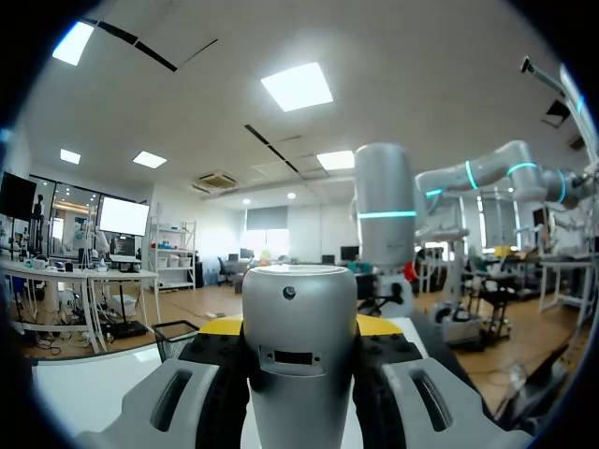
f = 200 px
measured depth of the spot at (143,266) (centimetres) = 359.0
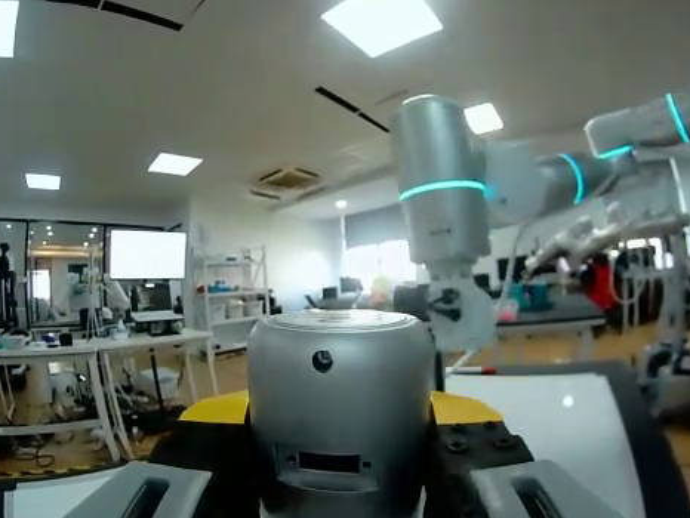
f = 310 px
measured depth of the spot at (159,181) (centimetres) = 384.3
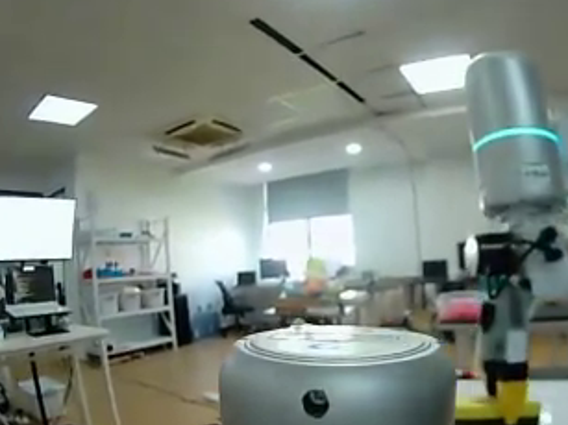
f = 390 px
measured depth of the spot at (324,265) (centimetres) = 266.1
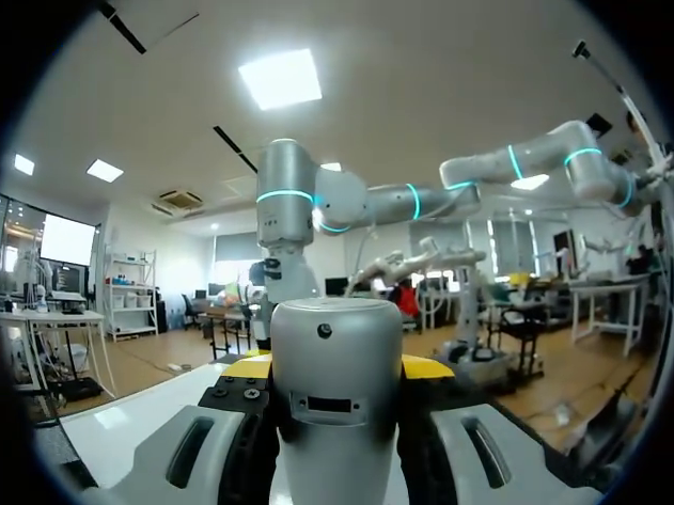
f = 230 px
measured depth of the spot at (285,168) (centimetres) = 35.2
